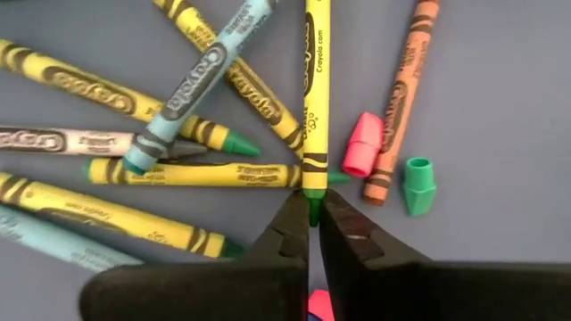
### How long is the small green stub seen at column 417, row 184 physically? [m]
0.024 meters

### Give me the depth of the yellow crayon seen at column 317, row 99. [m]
0.096 meters

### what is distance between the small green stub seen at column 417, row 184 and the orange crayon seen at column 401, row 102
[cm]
3.2 centimeters

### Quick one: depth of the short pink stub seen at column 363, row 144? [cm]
10.7 centimeters

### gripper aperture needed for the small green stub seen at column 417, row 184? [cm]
1.2 centimeters

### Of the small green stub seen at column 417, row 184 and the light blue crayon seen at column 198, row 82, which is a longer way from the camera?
the small green stub

